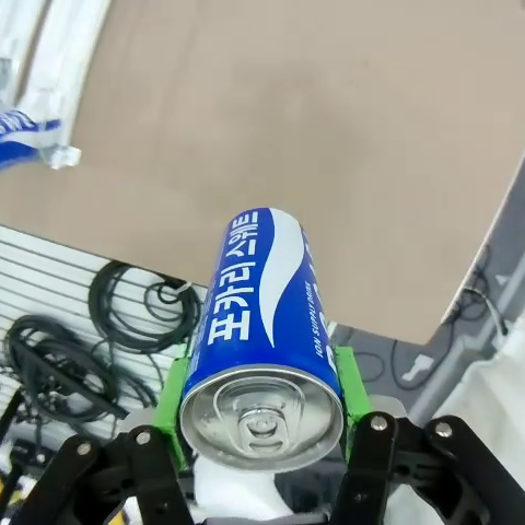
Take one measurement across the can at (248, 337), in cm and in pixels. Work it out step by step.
True size ~ 4.9 cm
Opposite edges: (198, 328), (332, 352)
Size in the image = sqrt((332 - 198)**2 + (352 - 328)**2) = 136 px
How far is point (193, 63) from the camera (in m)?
0.347
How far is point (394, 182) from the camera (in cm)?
41.6
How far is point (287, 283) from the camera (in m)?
0.153
